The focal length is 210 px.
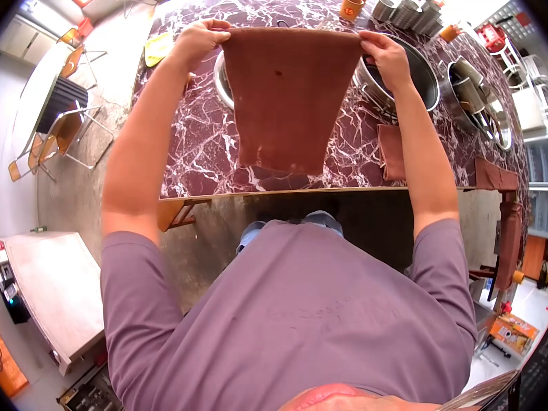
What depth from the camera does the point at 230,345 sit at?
18.7 centimetres

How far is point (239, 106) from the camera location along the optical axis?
471mm

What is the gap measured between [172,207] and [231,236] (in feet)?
1.83

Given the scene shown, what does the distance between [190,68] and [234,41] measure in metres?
0.11

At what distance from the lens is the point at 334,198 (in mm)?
1399

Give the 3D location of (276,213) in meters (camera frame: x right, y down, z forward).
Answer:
(0.014, 0.050, 1.388)

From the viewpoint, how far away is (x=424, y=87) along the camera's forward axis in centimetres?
57.9

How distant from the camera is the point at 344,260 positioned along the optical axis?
33.9 centimetres

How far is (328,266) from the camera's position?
0.32 metres

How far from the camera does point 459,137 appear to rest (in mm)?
642

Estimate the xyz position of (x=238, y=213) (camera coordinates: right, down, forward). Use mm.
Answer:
(-247, 58, 1433)

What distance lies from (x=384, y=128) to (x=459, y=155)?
0.44m

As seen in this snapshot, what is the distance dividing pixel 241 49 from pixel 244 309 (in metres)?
0.44

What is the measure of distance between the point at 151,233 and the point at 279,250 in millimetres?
206

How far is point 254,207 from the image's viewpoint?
1436 millimetres

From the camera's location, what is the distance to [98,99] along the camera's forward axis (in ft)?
4.56

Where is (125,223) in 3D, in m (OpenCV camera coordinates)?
(-0.191, 0.022, 0.220)
